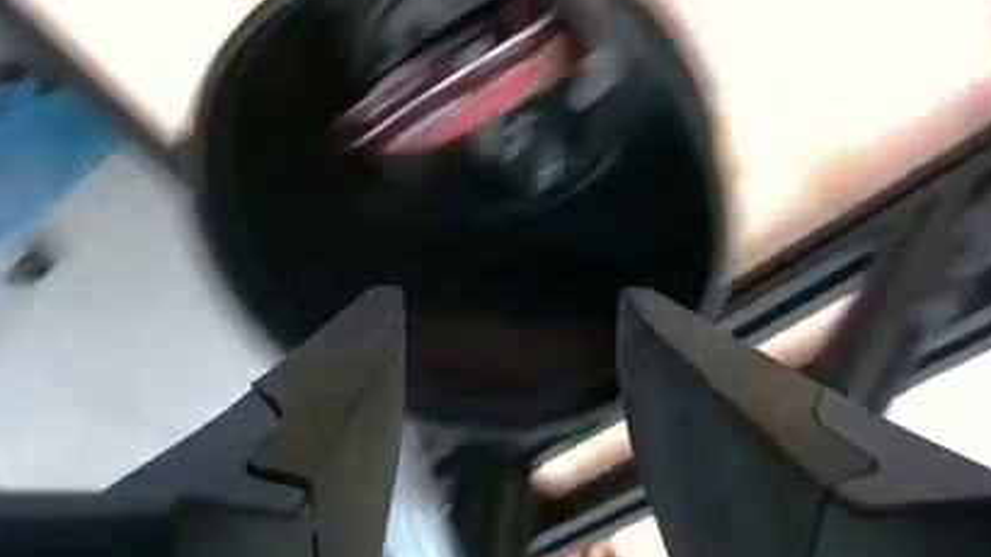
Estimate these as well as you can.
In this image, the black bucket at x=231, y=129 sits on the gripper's left.
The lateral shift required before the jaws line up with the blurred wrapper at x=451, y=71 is 1.3 cm left.
